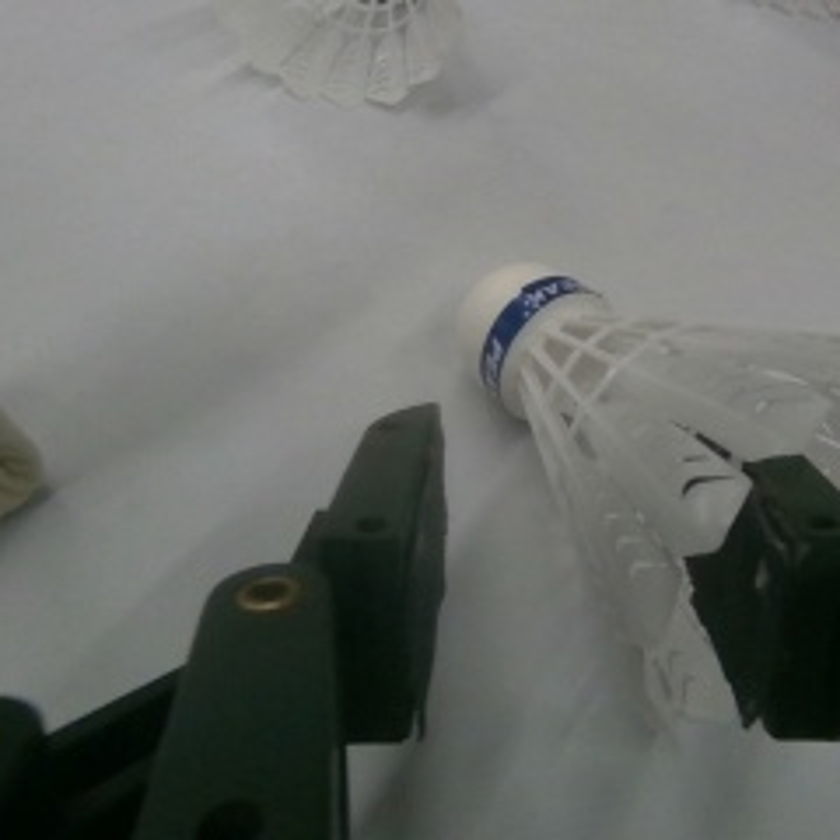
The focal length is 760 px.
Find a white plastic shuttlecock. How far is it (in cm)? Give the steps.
Position in the image: (348, 50)
Opposite edges: (243, 52), (446, 52)
Apparent span = 446 − 243 = 203 px
Physical span ≈ 5.7 cm
Distance = focal length × physical span / apparent span = 760 × 5.7 / 203 = 21.3 cm
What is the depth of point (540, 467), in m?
0.143
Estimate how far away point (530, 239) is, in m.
0.181
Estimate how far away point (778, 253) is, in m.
0.191
